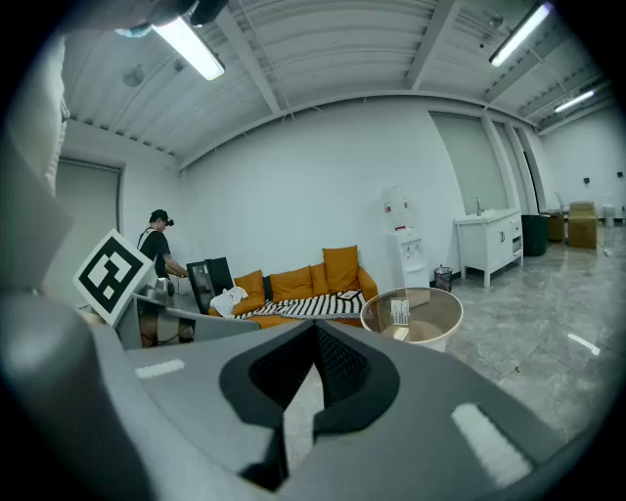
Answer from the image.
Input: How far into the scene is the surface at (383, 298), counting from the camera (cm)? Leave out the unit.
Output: 101.3
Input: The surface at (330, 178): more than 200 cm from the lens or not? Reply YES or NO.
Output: NO
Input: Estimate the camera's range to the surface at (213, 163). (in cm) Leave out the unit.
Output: 184.6
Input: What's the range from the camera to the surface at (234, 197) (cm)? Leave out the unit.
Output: 183.4
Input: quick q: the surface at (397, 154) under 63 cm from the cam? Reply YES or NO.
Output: NO
